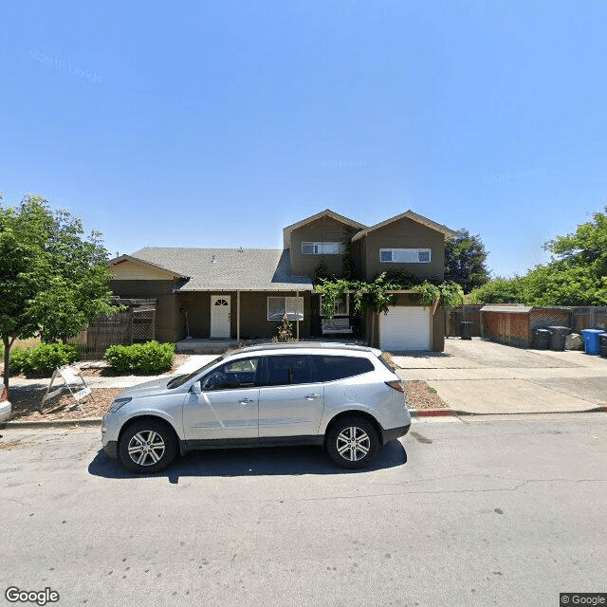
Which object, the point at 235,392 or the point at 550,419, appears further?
the point at 550,419

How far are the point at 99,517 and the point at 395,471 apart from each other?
3.62 meters

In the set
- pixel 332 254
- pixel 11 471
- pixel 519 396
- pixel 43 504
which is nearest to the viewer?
pixel 43 504

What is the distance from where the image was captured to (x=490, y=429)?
629cm

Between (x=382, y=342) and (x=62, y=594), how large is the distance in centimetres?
1416

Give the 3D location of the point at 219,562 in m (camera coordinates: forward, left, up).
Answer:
(2.95, 0.74, -2.29)

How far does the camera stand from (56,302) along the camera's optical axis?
7.80m

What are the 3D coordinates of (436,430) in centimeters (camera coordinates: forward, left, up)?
(628, -250, -237)

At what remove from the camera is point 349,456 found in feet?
15.4

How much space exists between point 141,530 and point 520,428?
6452 mm

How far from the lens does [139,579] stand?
2781mm

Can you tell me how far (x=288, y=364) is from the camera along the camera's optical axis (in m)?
4.92

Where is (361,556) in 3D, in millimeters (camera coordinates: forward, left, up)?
(3020, -526, -2278)

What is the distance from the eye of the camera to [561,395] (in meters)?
8.37

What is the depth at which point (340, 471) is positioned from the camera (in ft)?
15.2

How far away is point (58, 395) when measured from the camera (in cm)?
838

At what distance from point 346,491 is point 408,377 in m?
6.56

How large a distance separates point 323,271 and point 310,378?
1309 cm

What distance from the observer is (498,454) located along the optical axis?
5.15 meters

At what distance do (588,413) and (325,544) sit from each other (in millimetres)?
7247

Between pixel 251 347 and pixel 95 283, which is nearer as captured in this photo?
pixel 251 347

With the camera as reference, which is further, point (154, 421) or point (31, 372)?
point (31, 372)

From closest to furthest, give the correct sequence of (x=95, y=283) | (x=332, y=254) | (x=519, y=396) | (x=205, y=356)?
(x=519, y=396), (x=95, y=283), (x=205, y=356), (x=332, y=254)
